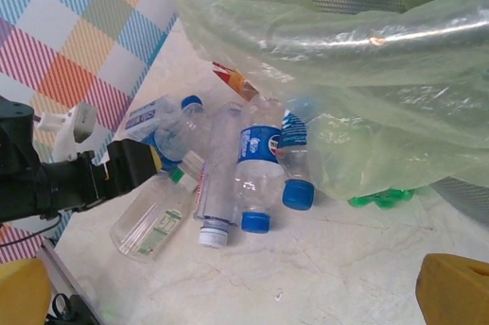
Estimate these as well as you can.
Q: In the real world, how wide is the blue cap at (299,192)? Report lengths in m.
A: 0.030
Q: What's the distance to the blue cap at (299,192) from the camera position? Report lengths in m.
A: 0.366
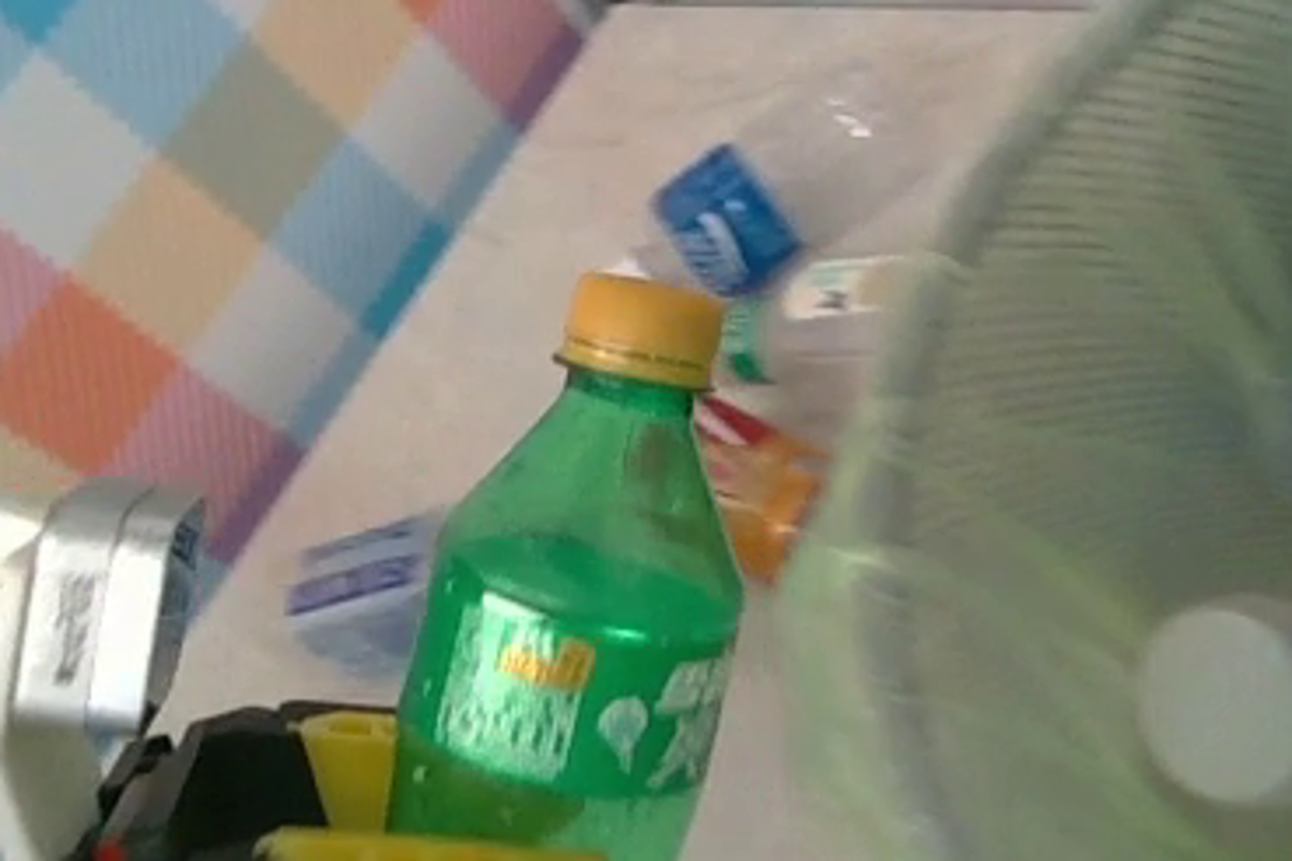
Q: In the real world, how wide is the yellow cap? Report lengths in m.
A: 0.018
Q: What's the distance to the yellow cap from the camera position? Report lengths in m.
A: 0.258
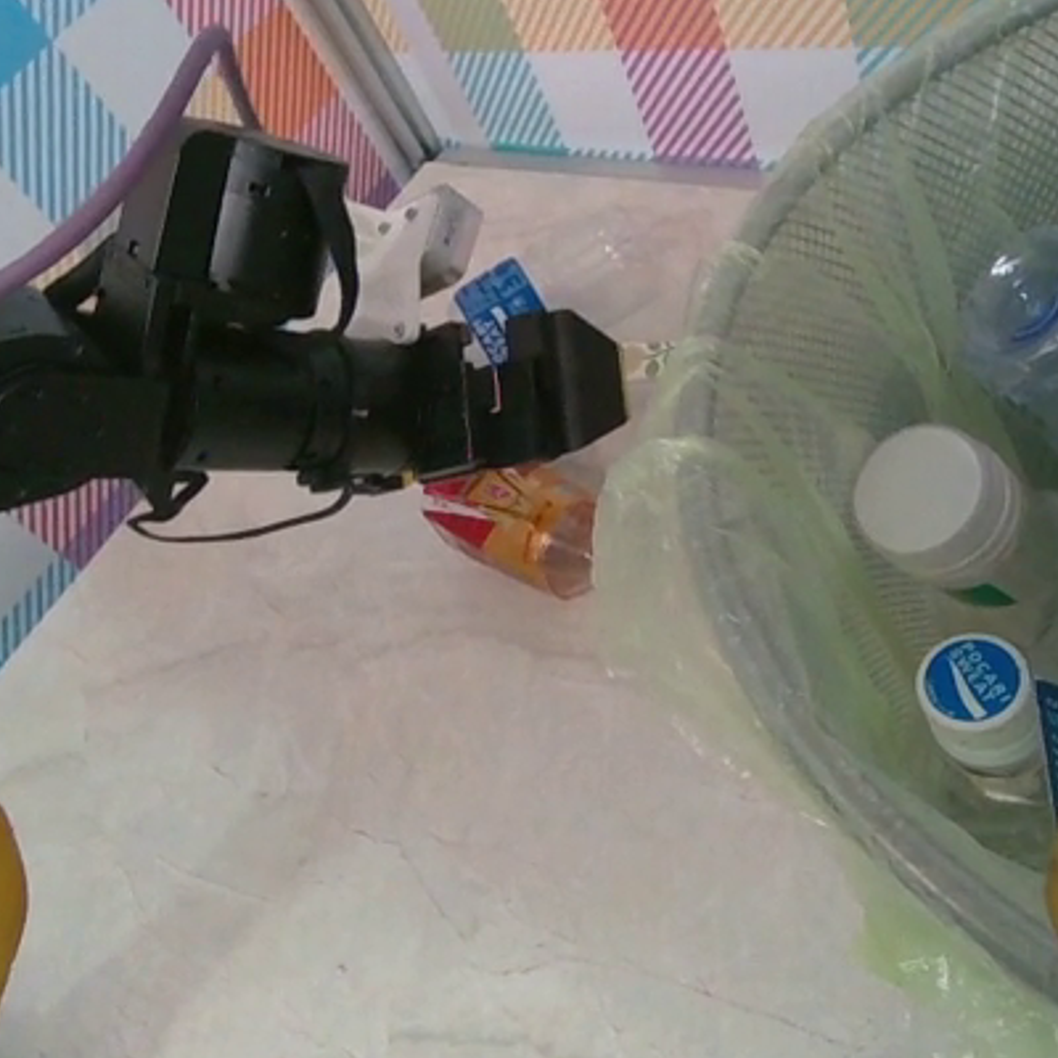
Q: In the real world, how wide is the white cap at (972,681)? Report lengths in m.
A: 0.028
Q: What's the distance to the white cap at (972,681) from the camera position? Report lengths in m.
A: 0.280
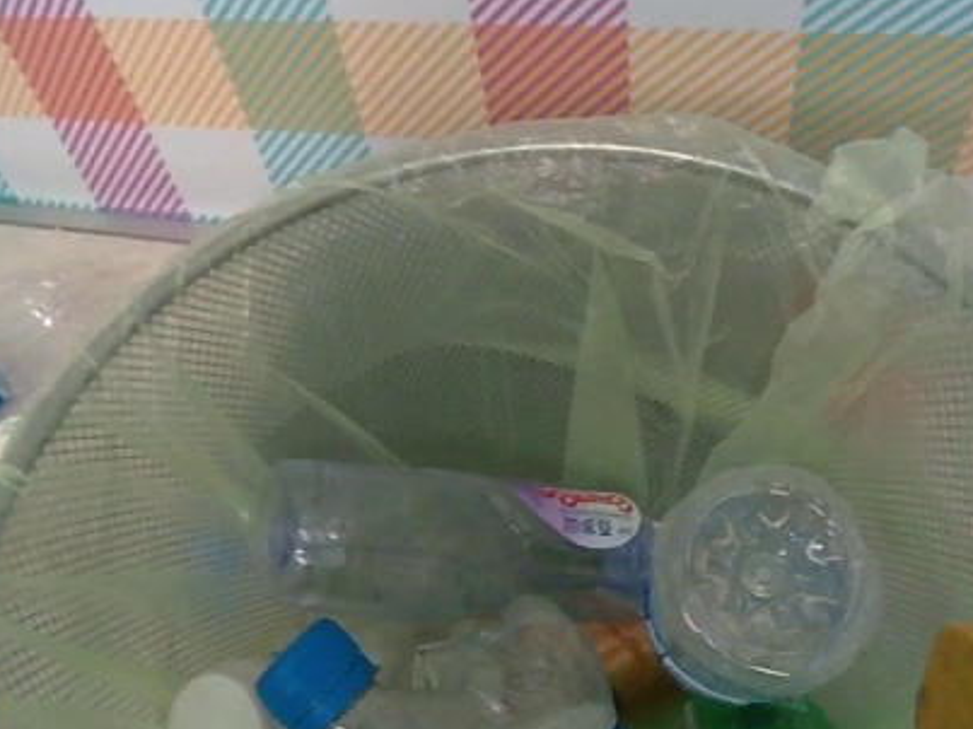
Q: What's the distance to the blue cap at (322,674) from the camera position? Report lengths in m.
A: 0.264
